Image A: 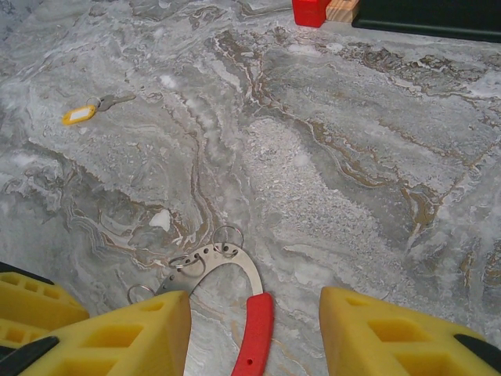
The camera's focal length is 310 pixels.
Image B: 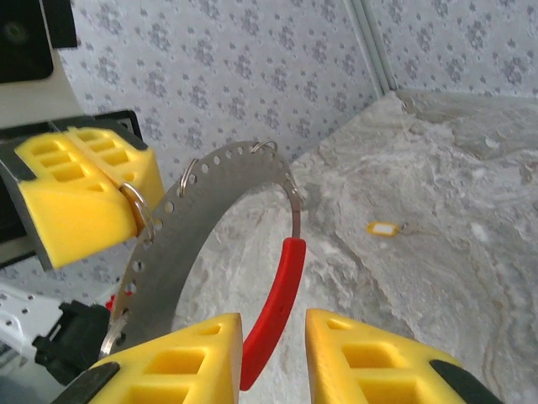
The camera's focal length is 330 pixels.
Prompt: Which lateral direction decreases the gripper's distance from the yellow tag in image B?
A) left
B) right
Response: B

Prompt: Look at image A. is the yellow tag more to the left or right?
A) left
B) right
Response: A

